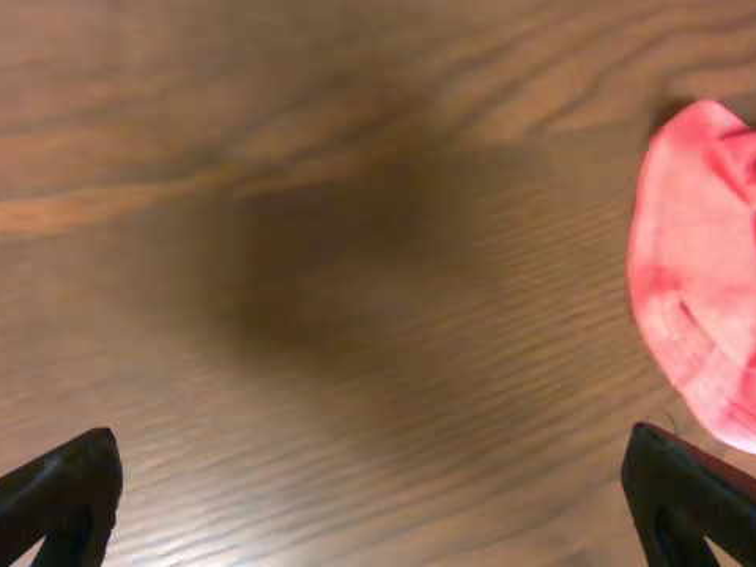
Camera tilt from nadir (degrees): 14
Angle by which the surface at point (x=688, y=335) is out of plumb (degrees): 89
